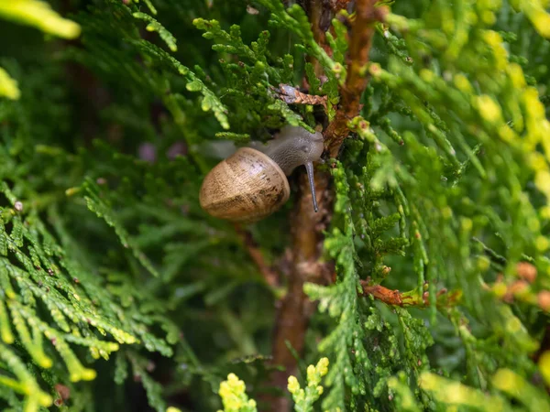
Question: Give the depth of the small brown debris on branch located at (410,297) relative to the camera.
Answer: The small brown debris on branch located at (410,297) sits about 184 millimetres away.

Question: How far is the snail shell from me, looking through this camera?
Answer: Somewhere near 209 millimetres.

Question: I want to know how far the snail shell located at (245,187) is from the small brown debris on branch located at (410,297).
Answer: Somewhere around 54 millimetres.

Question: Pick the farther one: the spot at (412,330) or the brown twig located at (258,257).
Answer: The brown twig located at (258,257) is the farther one.

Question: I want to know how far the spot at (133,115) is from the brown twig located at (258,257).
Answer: It comes to 69 millimetres.

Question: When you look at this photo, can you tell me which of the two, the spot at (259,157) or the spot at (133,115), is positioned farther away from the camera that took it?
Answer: The spot at (133,115) is further.

